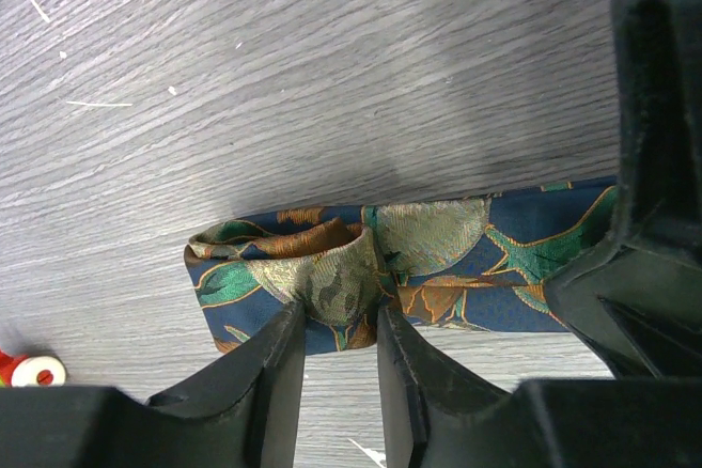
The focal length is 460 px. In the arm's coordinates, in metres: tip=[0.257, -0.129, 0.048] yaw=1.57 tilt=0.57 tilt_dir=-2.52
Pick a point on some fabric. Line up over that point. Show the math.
Fabric: at (458, 256)
Spot straight below the gripper: (339, 314)
Error right in the picture ≈ 0.033 m
Error up in the picture ≈ 0.016 m
Picture right, in the arm's axes = (cos(yaw), sin(yaw)) = (cos(1.57), sin(1.57)) = (0.001, 1.000)
Picture up, in the arm's axes = (-sin(yaw), cos(yaw)) = (-1.000, 0.001)
Move = error right × picture right + error up × picture up = 0.033 × (0.001, 1.000) + 0.016 × (-1.000, 0.001) = (-0.016, 0.033) m
Goal = tip + move = (0.257, -0.129) + (-0.016, 0.033) = (0.241, -0.096) m
Distance to move = √((-0.016)² + 0.033²) = 0.037 m
Lined up already (within 0.02 m)? 0.037 ≥ 0.02, so no
